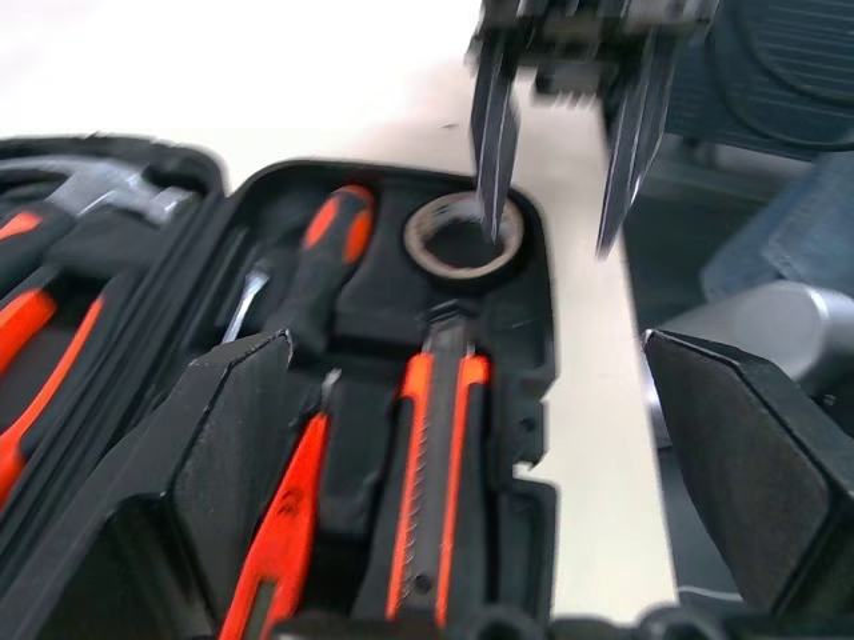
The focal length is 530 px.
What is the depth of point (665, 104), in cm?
18.7
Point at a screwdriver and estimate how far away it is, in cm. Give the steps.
Pixel: (336, 236)
Edges: (299, 255), (347, 276)
Size in pixels = √((347 - 299)² + (276 - 255)²) = 52 px
Actual size ≈ 2.2 cm
Depth = focal length × actual size / size in pixels = 530 × 2.2 / 52 = 22.4 cm
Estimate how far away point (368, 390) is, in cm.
18.3
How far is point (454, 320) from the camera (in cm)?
20.8
